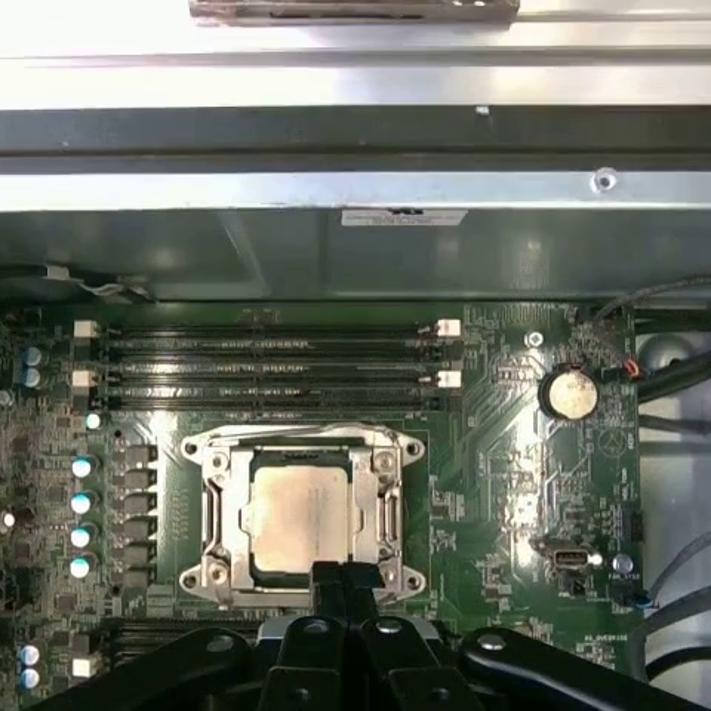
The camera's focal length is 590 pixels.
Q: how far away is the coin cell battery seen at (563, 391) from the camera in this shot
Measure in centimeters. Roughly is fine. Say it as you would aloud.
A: Twenty-five centimetres.
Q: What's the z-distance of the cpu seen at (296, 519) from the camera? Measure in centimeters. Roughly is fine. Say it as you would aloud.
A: Twenty-four centimetres.
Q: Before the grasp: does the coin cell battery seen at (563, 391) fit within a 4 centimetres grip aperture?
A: Yes.
